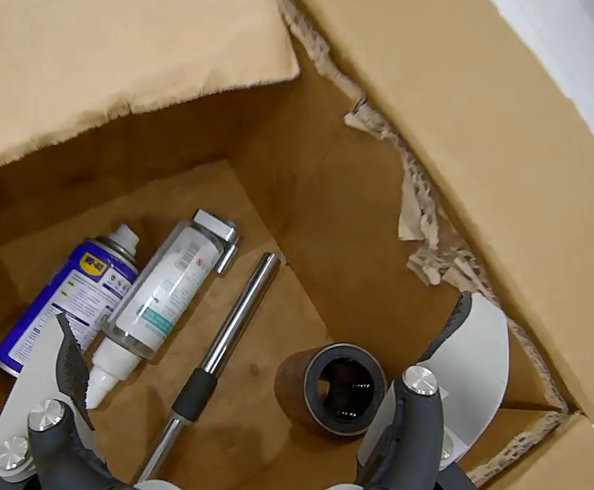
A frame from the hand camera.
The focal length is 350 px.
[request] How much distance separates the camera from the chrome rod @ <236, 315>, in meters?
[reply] ~0.260 m
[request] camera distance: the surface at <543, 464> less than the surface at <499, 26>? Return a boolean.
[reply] true
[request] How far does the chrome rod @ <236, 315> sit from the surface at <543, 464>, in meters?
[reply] ~0.198 m
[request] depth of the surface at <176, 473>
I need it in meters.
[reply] ~0.221 m
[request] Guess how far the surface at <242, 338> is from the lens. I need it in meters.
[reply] ~0.263 m
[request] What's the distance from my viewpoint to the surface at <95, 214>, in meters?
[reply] ~0.257 m
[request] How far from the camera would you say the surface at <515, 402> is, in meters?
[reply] ~0.151 m
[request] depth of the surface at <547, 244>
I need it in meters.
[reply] ~0.155 m
